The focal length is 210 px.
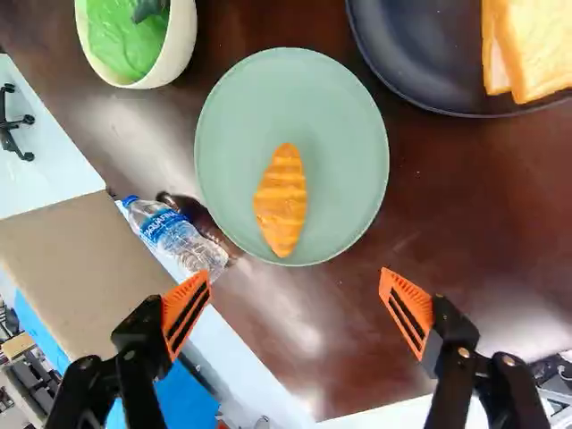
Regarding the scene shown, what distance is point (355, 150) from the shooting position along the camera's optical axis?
0.780 feet

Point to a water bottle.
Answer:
(174, 234)

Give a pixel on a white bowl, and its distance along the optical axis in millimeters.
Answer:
(183, 46), 247 millimeters

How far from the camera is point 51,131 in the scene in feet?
5.118

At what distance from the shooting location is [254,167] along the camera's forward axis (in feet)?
0.952

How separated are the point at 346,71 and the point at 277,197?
0.145m

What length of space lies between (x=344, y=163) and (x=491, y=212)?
0.158 meters

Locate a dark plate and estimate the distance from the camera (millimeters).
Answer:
(412, 81), 199 millimeters

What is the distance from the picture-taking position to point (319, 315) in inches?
12.99

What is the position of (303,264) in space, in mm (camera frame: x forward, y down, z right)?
(293, 56, 12)

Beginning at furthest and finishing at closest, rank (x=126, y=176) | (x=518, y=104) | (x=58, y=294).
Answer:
(x=58, y=294) → (x=126, y=176) → (x=518, y=104)

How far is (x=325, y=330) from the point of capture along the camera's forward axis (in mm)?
333

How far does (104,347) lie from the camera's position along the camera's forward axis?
0.514 meters

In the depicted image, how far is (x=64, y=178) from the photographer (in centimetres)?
166.5

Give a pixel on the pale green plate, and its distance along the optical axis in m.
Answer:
(349, 160), 0.245 m

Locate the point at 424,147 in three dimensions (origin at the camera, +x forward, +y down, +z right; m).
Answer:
(0.222, -0.079, 0.135)

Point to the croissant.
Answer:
(282, 199)

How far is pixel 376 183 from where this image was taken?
0.772 ft

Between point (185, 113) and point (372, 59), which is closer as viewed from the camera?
point (372, 59)

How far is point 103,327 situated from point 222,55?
26.12 inches

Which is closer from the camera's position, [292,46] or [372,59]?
[372,59]

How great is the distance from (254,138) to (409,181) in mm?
195
